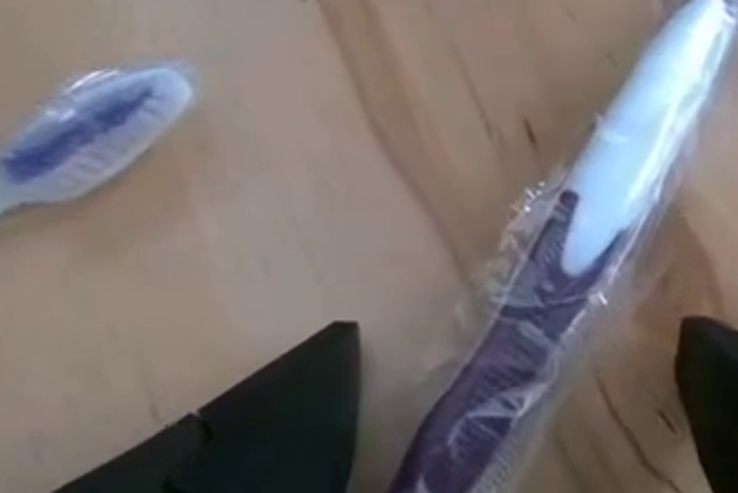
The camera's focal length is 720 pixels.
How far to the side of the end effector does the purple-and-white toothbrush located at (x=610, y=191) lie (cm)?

Right: 1.0 cm

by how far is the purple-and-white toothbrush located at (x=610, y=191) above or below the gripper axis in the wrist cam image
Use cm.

Up: 2.5 cm

